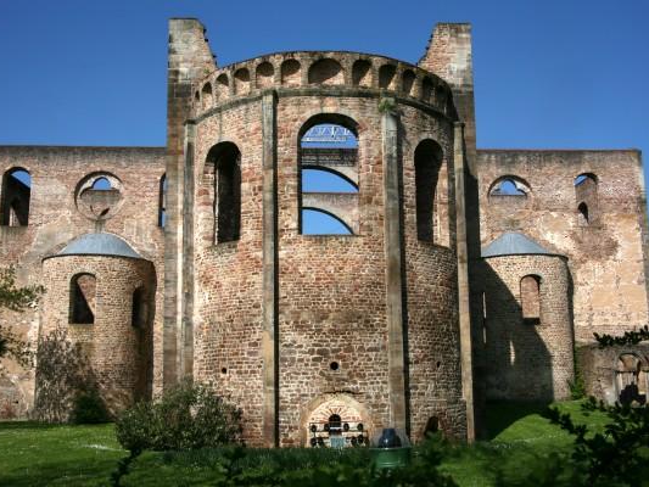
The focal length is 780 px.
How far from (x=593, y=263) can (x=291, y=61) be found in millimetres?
18821

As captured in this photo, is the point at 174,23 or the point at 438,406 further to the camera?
the point at 174,23

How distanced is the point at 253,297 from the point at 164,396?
8.59 ft

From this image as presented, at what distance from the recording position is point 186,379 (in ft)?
53.2

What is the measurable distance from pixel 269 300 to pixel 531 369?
14.3 m

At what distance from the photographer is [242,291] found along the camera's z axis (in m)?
15.8

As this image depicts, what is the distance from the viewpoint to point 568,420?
4.51 m

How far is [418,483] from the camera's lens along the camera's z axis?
3.78 meters

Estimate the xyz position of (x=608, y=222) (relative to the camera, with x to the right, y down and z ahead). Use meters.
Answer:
(11.39, -0.86, 30.98)

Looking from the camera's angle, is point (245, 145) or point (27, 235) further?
point (27, 235)

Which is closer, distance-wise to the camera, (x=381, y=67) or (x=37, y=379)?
(x=381, y=67)

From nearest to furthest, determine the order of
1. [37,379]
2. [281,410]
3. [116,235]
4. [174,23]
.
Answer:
[281,410]
[174,23]
[37,379]
[116,235]

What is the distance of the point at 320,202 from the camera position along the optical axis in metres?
34.4

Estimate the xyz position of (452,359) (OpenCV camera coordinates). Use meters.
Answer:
(2.74, 2.49, 16.56)

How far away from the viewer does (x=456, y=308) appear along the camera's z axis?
16994 millimetres

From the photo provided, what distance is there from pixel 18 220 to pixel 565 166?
22.3m

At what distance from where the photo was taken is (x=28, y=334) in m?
28.3

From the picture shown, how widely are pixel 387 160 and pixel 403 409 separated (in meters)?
5.03

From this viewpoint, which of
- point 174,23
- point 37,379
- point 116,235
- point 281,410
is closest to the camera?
point 281,410

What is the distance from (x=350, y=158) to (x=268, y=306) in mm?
16845

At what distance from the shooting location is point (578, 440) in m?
4.40

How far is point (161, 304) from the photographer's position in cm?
2683

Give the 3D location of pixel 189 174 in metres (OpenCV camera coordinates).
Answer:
(-3.03, -1.54, 17.45)
